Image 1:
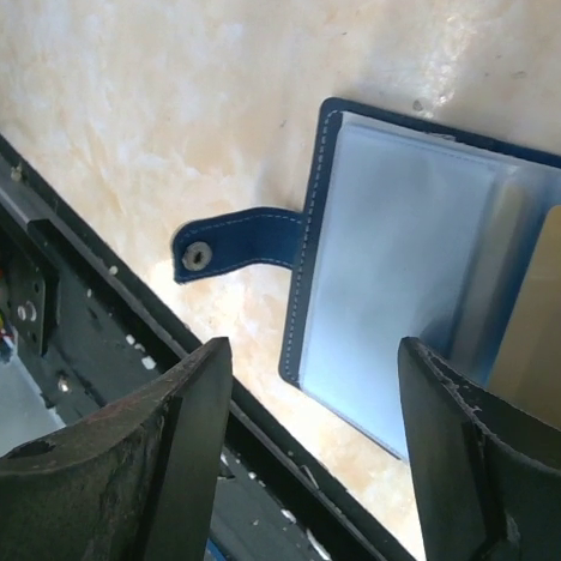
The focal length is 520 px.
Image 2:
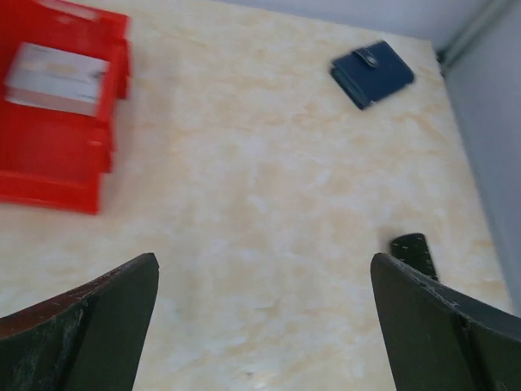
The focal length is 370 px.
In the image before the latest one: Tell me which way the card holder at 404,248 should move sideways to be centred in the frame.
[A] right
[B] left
B

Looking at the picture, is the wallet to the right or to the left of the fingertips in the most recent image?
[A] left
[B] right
B

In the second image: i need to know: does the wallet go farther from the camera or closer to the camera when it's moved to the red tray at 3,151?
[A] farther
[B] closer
B

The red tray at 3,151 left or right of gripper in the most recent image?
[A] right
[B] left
B

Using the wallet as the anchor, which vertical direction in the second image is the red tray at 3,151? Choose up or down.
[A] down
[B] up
A

